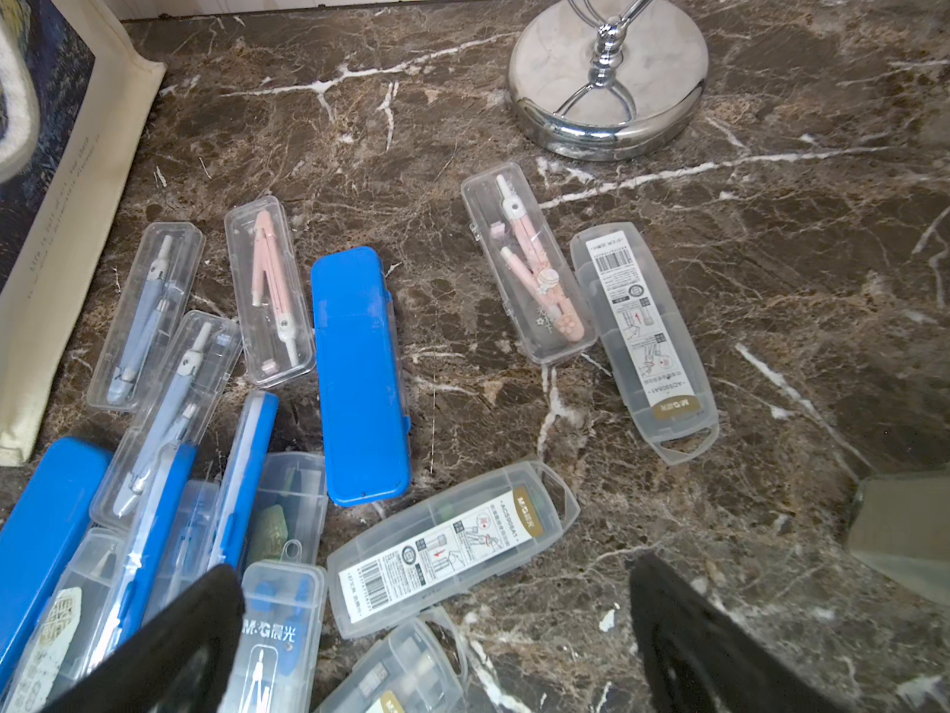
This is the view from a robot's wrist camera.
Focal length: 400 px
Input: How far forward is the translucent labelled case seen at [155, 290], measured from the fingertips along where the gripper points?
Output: 223 mm
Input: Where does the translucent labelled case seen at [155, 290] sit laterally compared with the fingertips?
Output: Left: 210 mm
